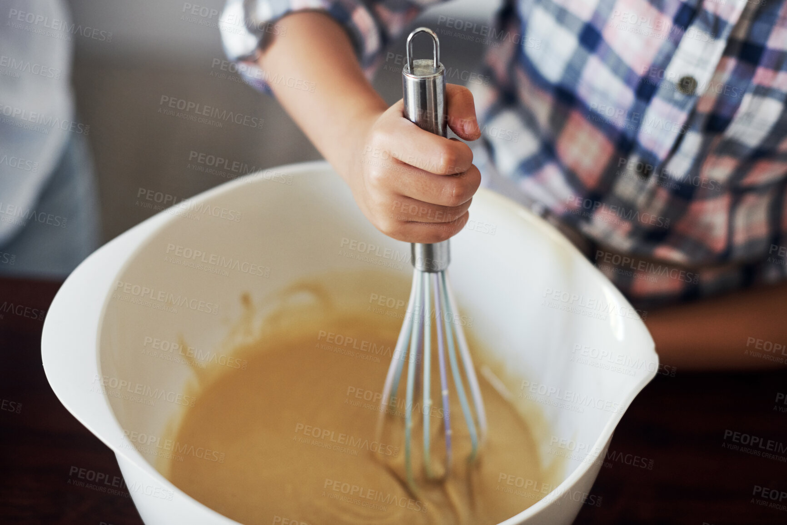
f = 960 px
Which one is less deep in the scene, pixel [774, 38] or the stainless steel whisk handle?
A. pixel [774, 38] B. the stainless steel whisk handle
B

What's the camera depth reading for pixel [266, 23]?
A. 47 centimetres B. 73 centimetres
B

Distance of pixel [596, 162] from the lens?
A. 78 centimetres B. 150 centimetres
A

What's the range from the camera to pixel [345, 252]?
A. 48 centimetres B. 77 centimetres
B

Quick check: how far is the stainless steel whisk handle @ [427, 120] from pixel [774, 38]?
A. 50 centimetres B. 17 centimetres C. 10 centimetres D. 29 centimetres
D

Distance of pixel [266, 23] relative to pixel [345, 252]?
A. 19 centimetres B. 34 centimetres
A

